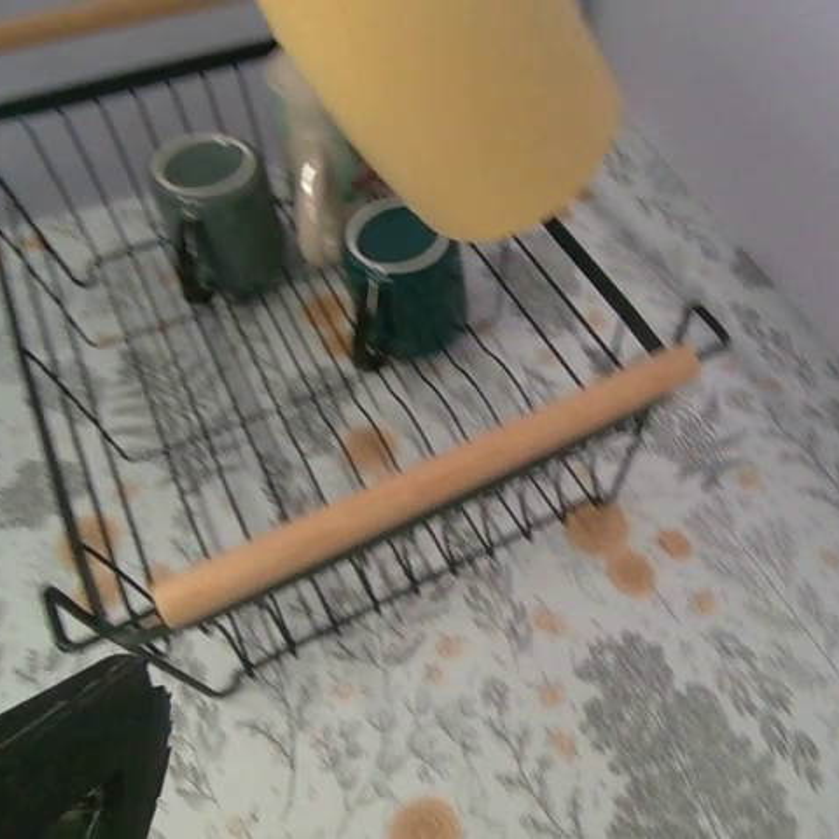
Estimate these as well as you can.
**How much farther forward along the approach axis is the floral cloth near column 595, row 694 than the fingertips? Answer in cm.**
About 27.1 centimetres.

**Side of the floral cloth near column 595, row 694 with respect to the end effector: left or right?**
Going by the photo, right.

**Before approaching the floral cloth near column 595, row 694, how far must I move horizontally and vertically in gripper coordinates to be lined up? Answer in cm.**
In the end effector's frame, pointing the fingers straight at the floral cloth near column 595, row 694 calls for a shift of 4.3 centimetres right and 27.1 centimetres down.

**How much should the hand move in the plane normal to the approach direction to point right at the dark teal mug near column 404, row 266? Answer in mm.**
The sideways and vertical offset from the gripper's axis to the dark teal mug near column 404, row 266 is 83 millimetres left and 48 millimetres down.

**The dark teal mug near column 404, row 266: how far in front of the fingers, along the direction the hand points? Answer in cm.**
Close to 42.7 centimetres.

